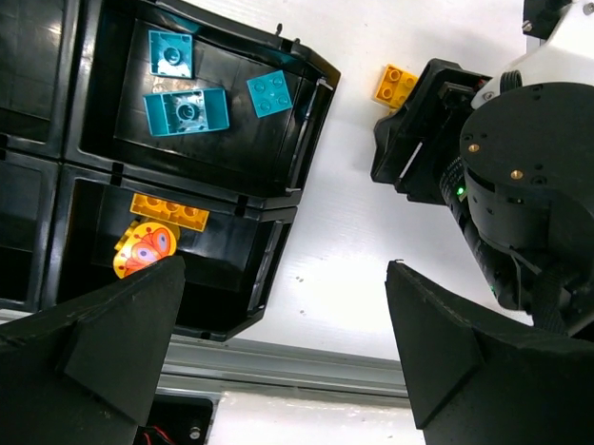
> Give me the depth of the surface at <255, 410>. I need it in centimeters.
The camera is 43.5cm from the surface at <255, 410>.
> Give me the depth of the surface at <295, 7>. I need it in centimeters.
The camera is 31.7cm from the surface at <295, 7>.
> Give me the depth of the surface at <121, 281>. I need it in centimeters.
The camera is 11.1cm from the surface at <121, 281>.
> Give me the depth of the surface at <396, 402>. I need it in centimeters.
The camera is 48.4cm from the surface at <396, 402>.
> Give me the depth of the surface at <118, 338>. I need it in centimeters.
The camera is 9.7cm from the surface at <118, 338>.
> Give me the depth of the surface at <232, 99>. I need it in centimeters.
The camera is 32.8cm from the surface at <232, 99>.
